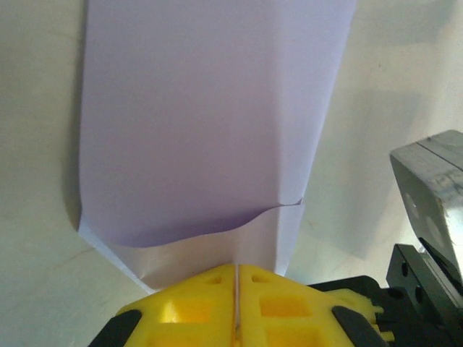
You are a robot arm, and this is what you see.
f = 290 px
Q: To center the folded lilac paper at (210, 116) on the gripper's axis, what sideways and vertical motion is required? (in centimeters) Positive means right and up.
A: -0.8, 5.1
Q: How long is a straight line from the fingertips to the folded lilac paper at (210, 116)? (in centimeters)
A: 5.3
